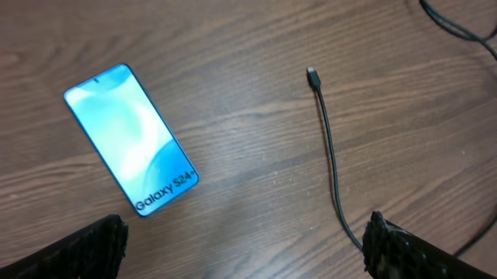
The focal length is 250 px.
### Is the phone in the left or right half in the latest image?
Left.

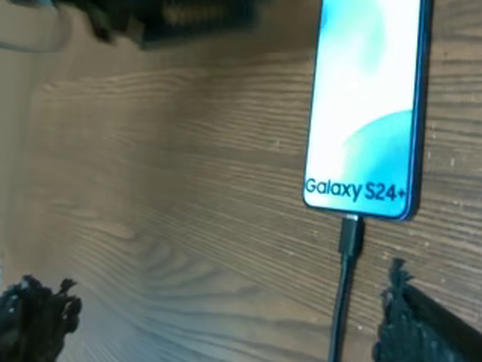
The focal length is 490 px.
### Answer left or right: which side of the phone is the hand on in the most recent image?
Left.

